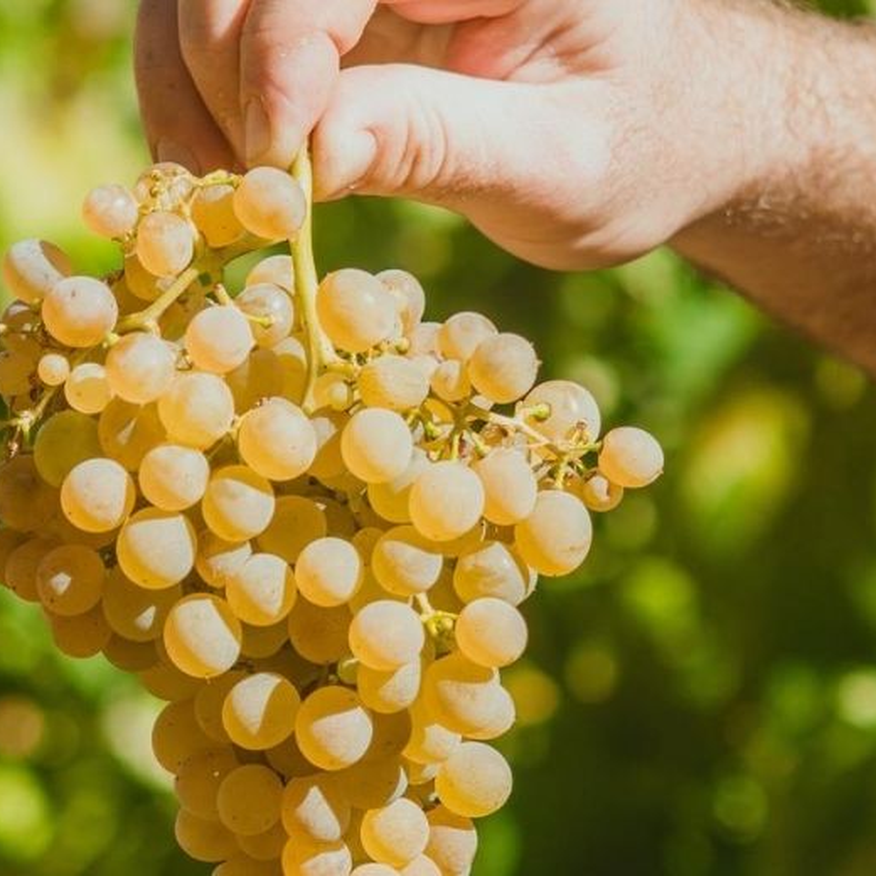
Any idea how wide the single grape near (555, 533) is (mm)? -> About 15 mm.
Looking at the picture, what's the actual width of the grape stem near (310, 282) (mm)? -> About 4 mm.
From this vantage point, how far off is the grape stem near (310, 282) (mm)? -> About 543 mm.
